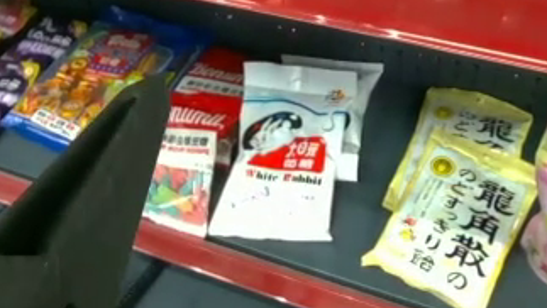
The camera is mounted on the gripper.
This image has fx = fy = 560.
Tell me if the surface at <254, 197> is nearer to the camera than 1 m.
Yes

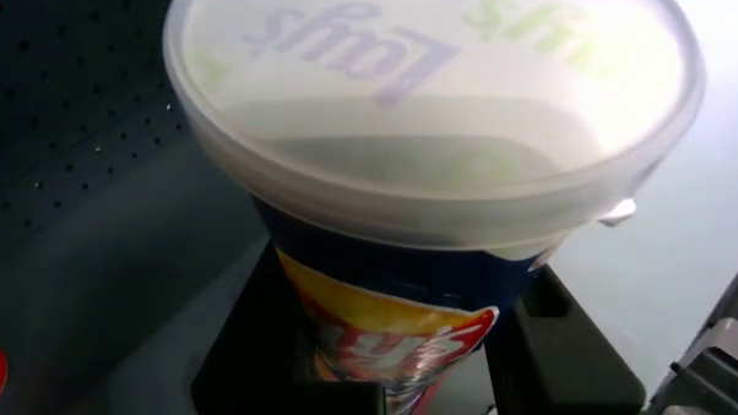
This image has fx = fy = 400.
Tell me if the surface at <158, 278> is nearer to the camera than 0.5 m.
Yes

